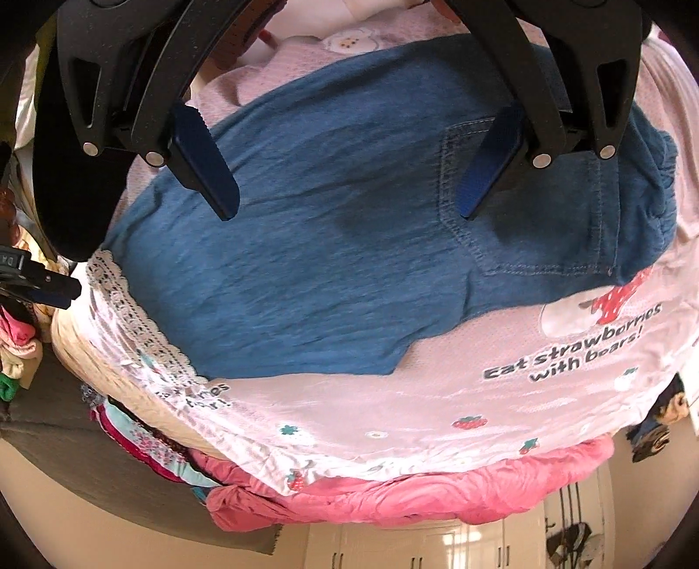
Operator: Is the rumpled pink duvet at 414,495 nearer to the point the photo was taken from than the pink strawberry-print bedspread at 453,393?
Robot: No.
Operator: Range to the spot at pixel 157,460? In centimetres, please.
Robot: About 75.3 cm.
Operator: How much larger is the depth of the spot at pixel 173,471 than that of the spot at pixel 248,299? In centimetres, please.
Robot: About 59.5 cm.
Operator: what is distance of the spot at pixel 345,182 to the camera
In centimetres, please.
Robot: About 13.9 cm.
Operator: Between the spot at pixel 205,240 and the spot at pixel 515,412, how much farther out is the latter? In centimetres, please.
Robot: About 14.9 cm.
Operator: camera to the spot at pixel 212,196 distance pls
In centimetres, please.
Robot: About 8.6 cm.
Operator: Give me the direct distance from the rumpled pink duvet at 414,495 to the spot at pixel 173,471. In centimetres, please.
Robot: About 100.5 cm.
